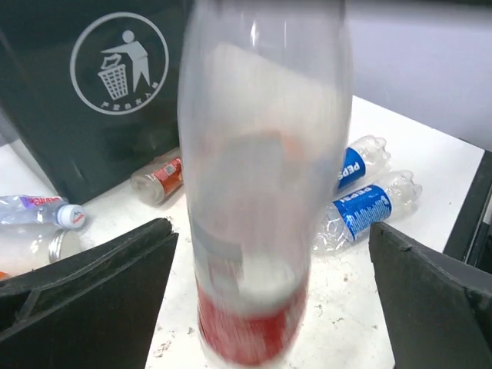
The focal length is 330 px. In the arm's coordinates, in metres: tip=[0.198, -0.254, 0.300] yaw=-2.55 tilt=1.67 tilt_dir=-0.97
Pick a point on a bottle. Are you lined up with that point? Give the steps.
Bottle: at (383, 200)
Spot straight below the gripper: below the picture
Error right in the picture ≈ 0.171 m
Error up in the picture ≈ 0.237 m
Picture right, in the arm's axes = (cos(yaw), sin(yaw)) = (cos(-2.55), sin(-2.55)) = (-0.830, -0.558)
Picture up, in the arm's axes = (-sin(yaw), cos(yaw)) = (0.558, -0.830)
Move = error right × picture right + error up × picture up = 0.171 × (-0.830, -0.558) + 0.237 × (0.558, -0.830) = (-0.010, -0.292) m
Target = tip + move = (0.198, -0.254) + (-0.010, -0.292) = (0.188, -0.546) m
Length of the move = √((-0.010)² + (-0.292)²) = 0.292 m
Lined up (within 0.02 m)? 0.292 ≥ 0.02, so no
